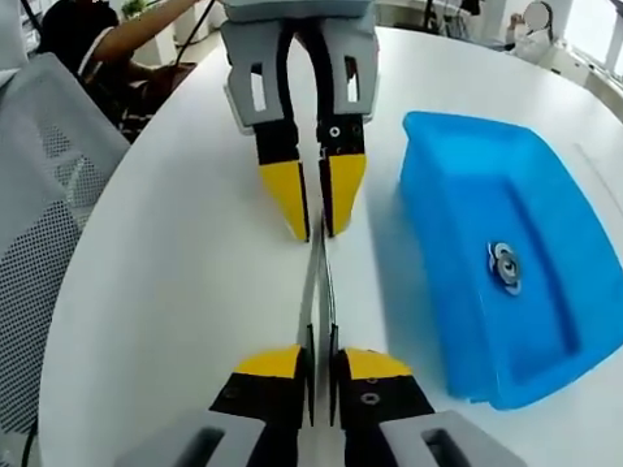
Question: Relative to the camera, is the surface at [472, 50] nearer than the surface at [467, 61]? (yes/no)
Answer: No

Question: Less than 3 in between the lens and the surface at [503, 160]? (yes/no)
Answer: No

Question: From the camera, how far is the surface at [541, 106]?
Answer: I'd say 11.9 in.

Question: Could you tell me how far apart the surface at [467, 61] and the surface at [472, 50] really are?
Answer: About 5.7 in apart.

Question: camera to the surface at [535, 320] distance pls
Answer: It's roughly 4.7 in from the lens.

